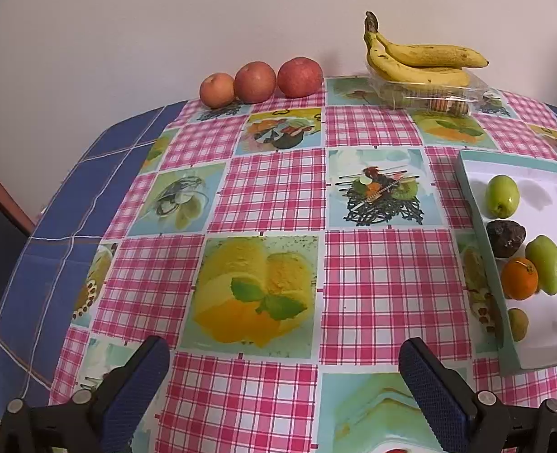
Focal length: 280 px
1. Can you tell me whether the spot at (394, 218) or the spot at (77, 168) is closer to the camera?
I'd say the spot at (394, 218).
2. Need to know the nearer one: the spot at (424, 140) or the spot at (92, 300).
The nearer one is the spot at (92, 300).
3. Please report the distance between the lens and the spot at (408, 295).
Maybe 20.2 cm.
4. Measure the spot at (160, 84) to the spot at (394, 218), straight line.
I'd say 57.1 cm.
